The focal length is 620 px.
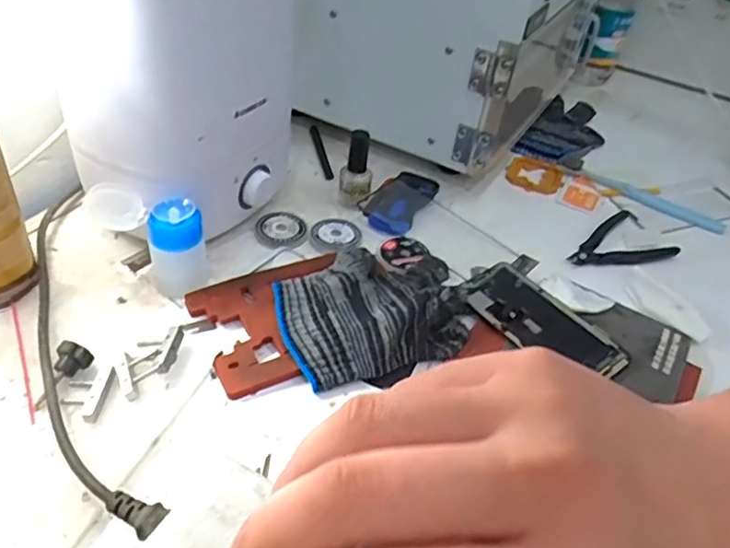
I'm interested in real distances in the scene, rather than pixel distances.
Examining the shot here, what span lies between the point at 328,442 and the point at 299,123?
618 millimetres

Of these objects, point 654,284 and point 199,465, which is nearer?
point 199,465

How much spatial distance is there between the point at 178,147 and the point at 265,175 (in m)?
0.092

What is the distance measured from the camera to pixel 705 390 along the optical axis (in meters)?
0.499

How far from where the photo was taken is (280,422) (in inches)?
16.82

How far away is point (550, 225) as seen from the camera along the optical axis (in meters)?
0.637

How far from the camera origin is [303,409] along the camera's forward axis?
43.7 cm

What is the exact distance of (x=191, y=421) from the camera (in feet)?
1.383

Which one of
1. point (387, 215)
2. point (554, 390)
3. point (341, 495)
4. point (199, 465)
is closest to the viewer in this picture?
point (341, 495)

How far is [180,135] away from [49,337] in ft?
0.576

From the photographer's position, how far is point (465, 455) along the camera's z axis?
0.459ft

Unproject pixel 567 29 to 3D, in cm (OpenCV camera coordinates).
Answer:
(26.4, -31.8, 80.9)

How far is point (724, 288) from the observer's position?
58.5 cm

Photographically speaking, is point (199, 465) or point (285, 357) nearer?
point (199, 465)

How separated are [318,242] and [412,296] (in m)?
0.122

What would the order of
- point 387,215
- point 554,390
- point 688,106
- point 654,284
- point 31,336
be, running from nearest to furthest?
1. point 554,390
2. point 31,336
3. point 654,284
4. point 387,215
5. point 688,106

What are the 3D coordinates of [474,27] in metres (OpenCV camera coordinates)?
(0.099, -0.224, 0.563)

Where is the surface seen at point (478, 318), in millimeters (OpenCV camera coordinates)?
(94, 37, 517)

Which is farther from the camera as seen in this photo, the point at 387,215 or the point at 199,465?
the point at 387,215

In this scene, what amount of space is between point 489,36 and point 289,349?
1.097 feet

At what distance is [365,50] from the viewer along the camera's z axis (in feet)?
2.068

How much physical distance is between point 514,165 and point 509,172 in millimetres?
14

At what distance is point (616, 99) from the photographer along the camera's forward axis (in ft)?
3.004
